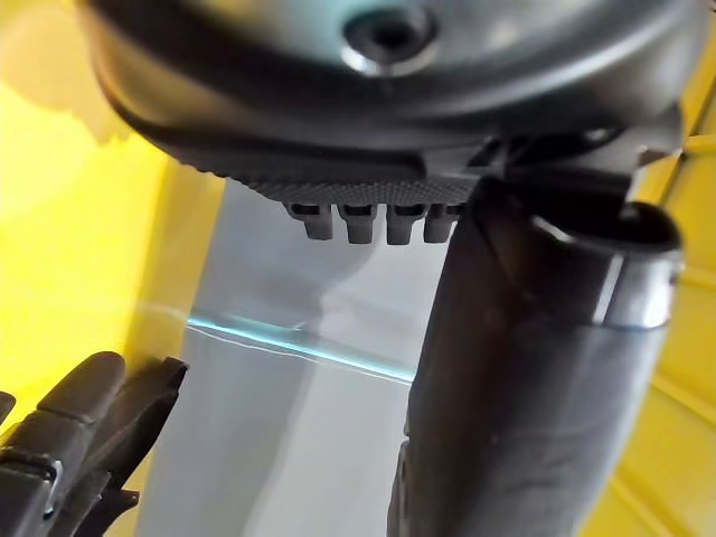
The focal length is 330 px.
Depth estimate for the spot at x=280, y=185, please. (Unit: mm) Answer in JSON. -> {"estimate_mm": 74}
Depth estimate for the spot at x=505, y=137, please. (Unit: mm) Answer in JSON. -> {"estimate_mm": 53}
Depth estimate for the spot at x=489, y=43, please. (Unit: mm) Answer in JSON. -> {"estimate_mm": 45}
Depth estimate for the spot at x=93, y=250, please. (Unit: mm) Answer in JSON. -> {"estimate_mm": 225}
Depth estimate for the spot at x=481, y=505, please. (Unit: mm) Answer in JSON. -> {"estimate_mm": 61}
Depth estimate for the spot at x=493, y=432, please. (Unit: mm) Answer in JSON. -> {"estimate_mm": 56}
